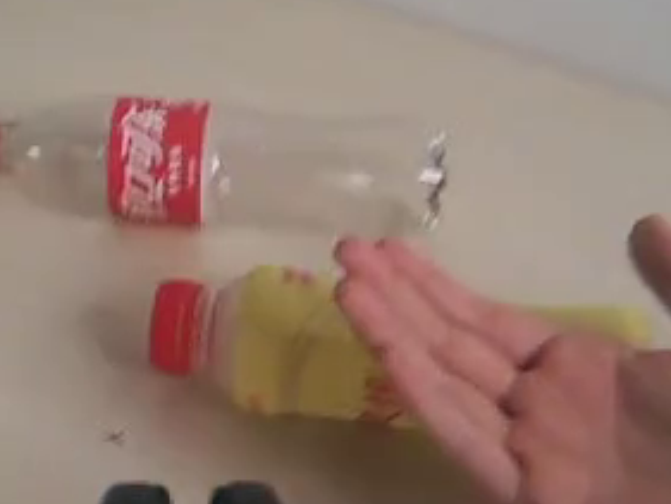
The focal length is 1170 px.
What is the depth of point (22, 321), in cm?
54.6
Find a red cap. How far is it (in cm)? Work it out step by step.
Location: (180, 299)
Opposite edges: (170, 373), (182, 281)
Size in the image = √((182 - 170)² + (373 - 281)²) = 93 px
Physical size ≈ 3.9 cm
Distance from the camera = focal length × physical size / size in the image = 1170 × 3.9 / 93 = 49.1 cm
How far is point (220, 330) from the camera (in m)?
0.475
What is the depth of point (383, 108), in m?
0.679
